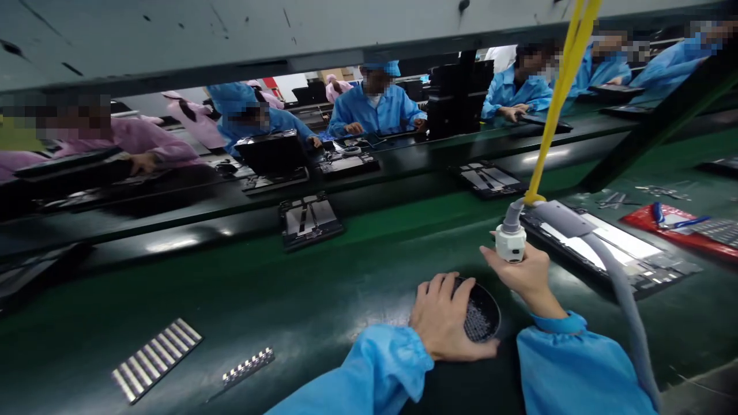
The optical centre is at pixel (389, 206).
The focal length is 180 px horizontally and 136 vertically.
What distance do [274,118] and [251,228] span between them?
91.7 centimetres

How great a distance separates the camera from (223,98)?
0.718 meters

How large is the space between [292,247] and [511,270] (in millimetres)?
443

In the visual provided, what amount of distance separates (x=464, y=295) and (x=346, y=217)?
0.358 meters

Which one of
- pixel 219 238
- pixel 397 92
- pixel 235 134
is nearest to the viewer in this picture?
pixel 219 238

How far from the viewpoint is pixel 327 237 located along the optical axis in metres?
0.444

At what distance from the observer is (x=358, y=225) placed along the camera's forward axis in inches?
18.56

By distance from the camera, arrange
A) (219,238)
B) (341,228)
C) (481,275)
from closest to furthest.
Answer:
(481,275) < (341,228) < (219,238)

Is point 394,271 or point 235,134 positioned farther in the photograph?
point 235,134

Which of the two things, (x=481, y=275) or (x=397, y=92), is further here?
(x=397, y=92)

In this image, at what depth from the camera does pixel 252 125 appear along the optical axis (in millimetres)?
941

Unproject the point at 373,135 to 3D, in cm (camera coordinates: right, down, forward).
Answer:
(-9.3, -54.8, 104.8)

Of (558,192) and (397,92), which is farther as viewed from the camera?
(397,92)

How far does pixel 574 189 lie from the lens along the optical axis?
0.475 m

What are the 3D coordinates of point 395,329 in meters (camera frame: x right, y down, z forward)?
(0.009, 0.228, 0.249)

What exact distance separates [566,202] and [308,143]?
1215 millimetres

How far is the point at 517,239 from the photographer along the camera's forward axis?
208mm

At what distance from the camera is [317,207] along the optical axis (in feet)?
1.803

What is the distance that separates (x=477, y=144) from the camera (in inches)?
41.99

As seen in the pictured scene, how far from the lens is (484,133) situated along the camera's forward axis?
105.1 cm

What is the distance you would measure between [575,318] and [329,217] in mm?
511

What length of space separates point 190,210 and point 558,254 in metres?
1.196

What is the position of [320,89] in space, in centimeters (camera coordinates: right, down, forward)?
(-111.7, -249.4, 287.0)
